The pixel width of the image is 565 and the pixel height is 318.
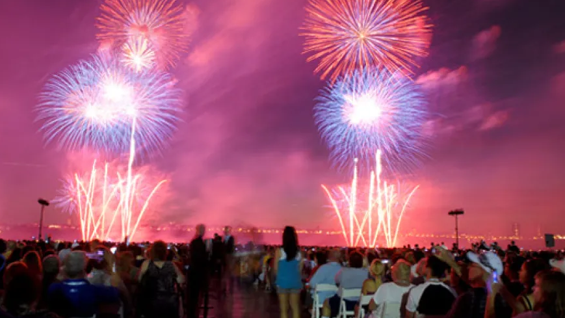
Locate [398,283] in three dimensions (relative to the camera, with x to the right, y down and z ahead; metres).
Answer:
(1.62, 1.73, 6.94)

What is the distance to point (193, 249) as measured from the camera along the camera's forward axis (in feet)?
38.0

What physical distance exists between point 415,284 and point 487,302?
2.03 meters

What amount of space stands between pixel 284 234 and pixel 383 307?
242 cm

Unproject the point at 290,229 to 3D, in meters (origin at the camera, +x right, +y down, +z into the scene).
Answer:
(0.14, 1.23, 8.73)

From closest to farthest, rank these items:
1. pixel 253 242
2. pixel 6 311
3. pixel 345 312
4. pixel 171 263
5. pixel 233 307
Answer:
pixel 6 311, pixel 171 263, pixel 345 312, pixel 233 307, pixel 253 242

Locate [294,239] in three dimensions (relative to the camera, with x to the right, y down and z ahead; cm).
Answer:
(20, 141, 868)

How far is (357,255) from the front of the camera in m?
8.96

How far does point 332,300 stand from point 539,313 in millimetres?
5273

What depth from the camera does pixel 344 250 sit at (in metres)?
16.1

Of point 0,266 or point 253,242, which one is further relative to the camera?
point 253,242

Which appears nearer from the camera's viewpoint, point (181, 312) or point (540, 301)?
point (540, 301)

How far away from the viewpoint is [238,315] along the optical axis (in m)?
12.5

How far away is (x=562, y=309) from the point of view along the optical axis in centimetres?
420

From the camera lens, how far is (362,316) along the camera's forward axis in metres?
8.16

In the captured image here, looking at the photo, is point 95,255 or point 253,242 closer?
point 95,255

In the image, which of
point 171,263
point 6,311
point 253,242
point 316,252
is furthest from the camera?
point 253,242

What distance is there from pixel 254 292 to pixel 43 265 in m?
13.0

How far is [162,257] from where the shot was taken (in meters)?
7.21

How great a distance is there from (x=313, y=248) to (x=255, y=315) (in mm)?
17065

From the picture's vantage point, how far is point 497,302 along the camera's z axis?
5.35 meters

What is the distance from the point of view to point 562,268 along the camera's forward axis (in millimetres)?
9072

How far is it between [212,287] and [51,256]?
1330 cm
